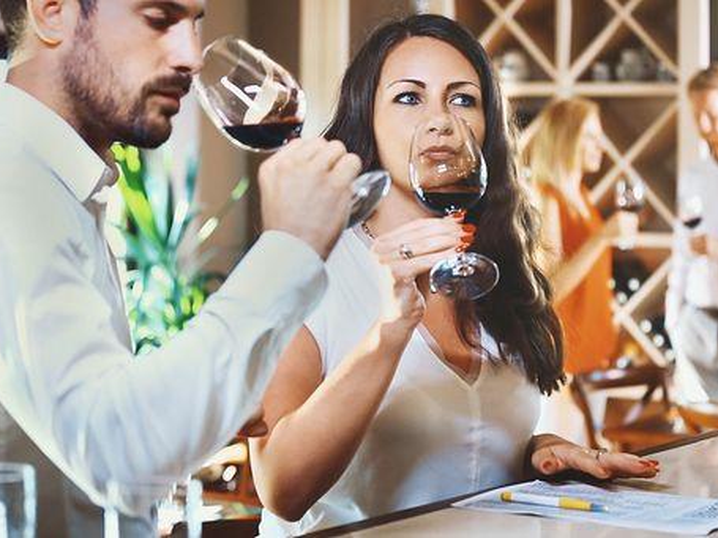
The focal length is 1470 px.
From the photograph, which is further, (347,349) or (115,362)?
(347,349)

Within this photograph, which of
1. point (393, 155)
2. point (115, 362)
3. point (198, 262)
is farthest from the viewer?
point (198, 262)

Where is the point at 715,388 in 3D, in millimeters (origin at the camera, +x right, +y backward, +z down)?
(1047, -4279, 352)

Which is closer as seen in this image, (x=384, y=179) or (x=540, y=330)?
(x=384, y=179)

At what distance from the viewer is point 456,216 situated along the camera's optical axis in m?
1.92

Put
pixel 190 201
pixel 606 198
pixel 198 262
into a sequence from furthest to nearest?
pixel 606 198, pixel 198 262, pixel 190 201

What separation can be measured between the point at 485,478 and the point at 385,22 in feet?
2.06

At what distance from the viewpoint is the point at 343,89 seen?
200cm

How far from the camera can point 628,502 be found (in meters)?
1.60

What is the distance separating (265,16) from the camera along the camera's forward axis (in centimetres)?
442

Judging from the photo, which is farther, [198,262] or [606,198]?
[606,198]

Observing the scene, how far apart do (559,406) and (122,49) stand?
295cm

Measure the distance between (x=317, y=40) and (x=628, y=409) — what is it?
1583 mm

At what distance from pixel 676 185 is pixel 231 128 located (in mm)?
3427

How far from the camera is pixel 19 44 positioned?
1.35 meters

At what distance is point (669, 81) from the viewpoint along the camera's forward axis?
4.62 metres

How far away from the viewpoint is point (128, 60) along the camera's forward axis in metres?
1.38

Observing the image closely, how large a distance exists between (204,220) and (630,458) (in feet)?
6.73

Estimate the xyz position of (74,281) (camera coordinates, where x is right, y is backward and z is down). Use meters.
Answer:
(-0.25, -1.31, 0.01)

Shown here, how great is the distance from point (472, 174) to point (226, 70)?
1.18ft

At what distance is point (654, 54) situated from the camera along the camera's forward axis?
464cm

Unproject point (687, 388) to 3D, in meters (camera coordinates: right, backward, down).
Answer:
(0.98, -4.37, 0.36)

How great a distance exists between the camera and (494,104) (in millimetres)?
2074
